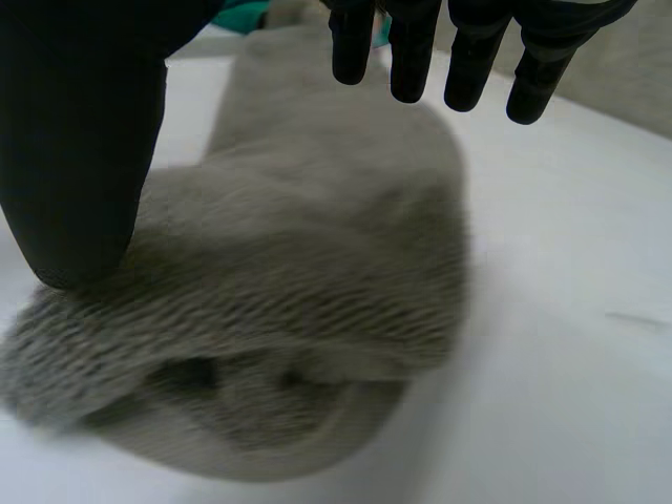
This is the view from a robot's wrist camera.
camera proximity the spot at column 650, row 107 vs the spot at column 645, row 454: the spot at column 645, row 454
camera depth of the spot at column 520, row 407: 17.6 centimeters
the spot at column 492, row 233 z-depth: 28.2 centimeters
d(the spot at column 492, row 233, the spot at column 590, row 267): 6.5 centimeters
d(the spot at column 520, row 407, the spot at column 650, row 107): 62.5 centimeters
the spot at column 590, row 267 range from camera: 26.9 centimeters
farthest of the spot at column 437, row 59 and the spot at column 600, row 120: the spot at column 437, row 59
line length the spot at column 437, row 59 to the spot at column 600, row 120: 27.0 centimeters
